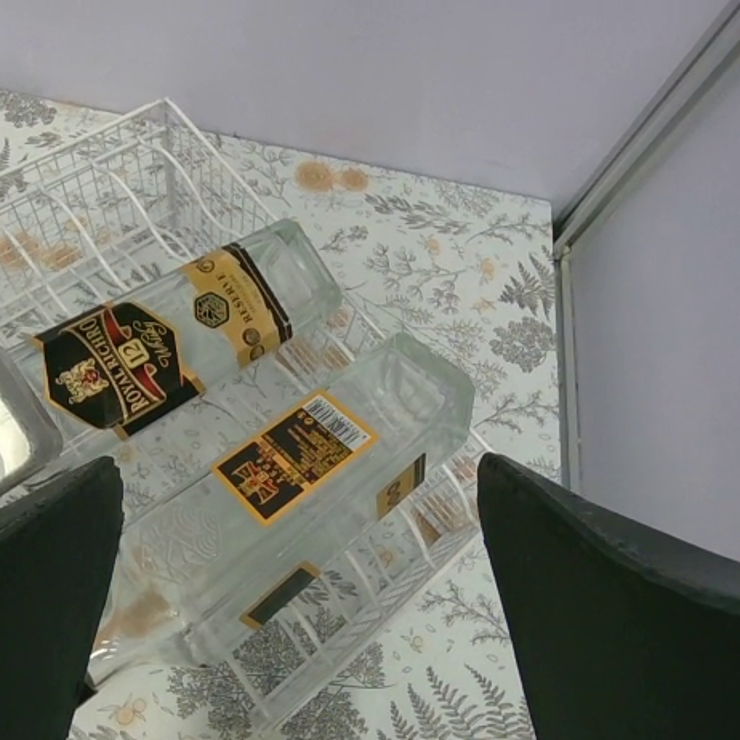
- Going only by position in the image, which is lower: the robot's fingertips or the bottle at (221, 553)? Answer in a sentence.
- In the image, the bottle at (221, 553) appears lower than the robot's fingertips.
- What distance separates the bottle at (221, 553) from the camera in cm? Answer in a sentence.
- Relative to the camera, the bottle at (221, 553) sits at a depth of 28.2 centimetres.
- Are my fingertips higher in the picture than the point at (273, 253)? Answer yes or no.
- No.
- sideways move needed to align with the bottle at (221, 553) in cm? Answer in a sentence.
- The left/right displacement of the bottle at (221, 553) relative to the tool tip is 3.5 centimetres to the left.
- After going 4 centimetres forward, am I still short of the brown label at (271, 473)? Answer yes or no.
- Yes.
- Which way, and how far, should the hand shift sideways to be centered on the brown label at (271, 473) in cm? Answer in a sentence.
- With respect to the gripper tips, the lateral displacement of the brown label at (271, 473) is 1.4 centimetres to the left.
